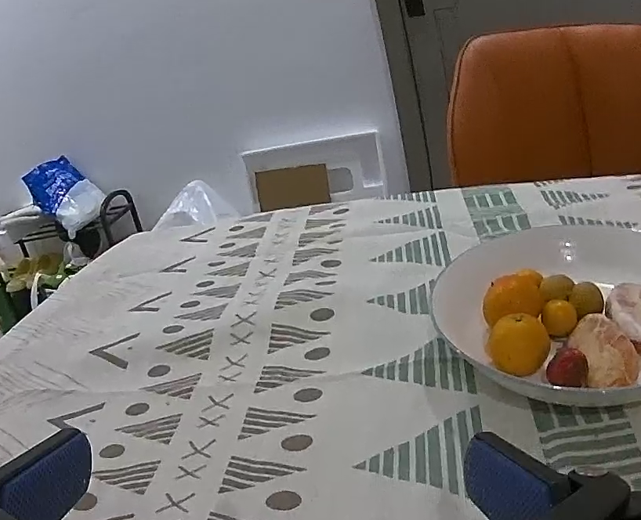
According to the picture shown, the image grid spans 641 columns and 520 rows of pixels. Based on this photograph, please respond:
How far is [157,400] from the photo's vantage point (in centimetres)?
40.7

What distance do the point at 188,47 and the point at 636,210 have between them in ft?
5.521

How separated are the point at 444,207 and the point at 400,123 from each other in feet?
4.240

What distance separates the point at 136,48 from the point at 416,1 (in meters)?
0.964

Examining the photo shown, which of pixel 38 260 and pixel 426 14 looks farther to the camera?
pixel 38 260

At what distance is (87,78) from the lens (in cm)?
196.7

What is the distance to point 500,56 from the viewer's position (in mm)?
846

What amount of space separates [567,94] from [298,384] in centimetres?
70.9

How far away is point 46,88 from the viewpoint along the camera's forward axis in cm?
200.8

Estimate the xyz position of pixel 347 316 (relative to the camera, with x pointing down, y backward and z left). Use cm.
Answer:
(4.4, -45.7, -2.1)

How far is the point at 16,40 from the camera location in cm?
193.6

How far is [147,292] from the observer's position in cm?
58.5

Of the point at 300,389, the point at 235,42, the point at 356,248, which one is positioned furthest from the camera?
the point at 235,42

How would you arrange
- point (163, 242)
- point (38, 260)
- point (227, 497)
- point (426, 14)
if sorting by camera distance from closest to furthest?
point (227, 497), point (163, 242), point (426, 14), point (38, 260)

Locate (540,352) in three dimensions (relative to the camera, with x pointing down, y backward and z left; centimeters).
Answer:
(5.4, -33.1, -13.2)

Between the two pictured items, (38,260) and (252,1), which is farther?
(38,260)

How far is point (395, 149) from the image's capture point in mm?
1891

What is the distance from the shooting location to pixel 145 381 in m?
0.435

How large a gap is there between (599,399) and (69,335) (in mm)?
462

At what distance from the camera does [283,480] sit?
311mm

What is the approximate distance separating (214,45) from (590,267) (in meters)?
1.695

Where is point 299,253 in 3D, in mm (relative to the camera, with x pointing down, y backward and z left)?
(-7, -583, 21)
